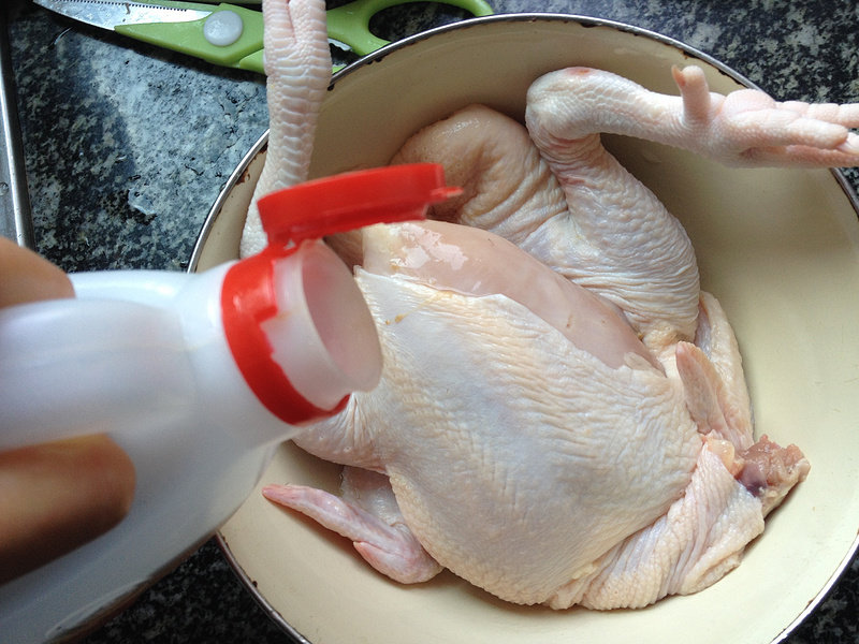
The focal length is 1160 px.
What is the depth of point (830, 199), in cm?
35.9
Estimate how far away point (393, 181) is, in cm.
23.0
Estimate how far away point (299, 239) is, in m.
0.24
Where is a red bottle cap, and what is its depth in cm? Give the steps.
Location: (288, 236)
Edges: (238, 367), (380, 167)
Size in pixels = √((380 − 238)² + (367 − 167)²) = 245 px
Actual size ≈ 5.0 cm
Depth = focal length × actual size ÷ size in pixels = 1160 × 5.0 ÷ 245 = 23.7 cm
